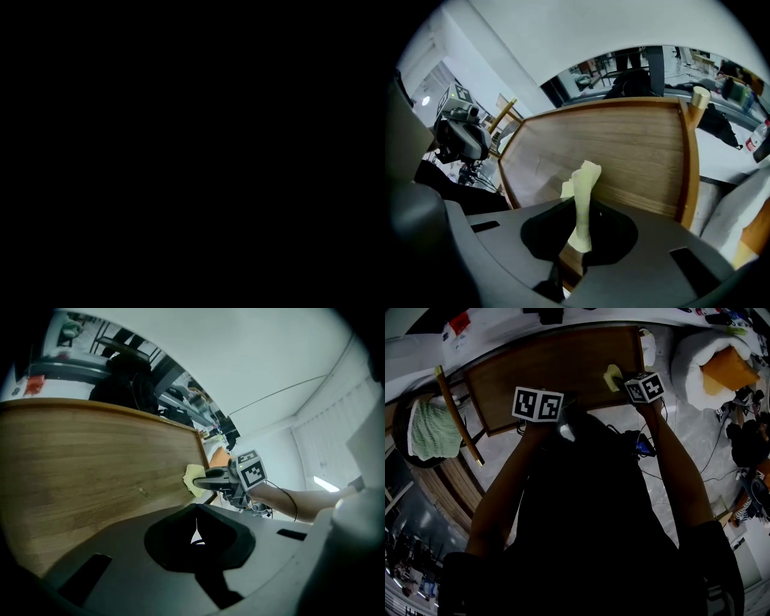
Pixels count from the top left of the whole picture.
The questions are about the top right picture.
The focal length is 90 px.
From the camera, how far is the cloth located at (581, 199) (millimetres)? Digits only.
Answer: 89
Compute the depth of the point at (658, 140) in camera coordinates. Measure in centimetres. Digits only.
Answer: 9.9
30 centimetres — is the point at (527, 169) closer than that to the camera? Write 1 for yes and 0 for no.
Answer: 1
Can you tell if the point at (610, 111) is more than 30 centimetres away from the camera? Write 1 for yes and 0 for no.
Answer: 0
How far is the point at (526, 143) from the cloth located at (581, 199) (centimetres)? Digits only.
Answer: 30.5
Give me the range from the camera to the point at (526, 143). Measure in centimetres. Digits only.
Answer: 30.1
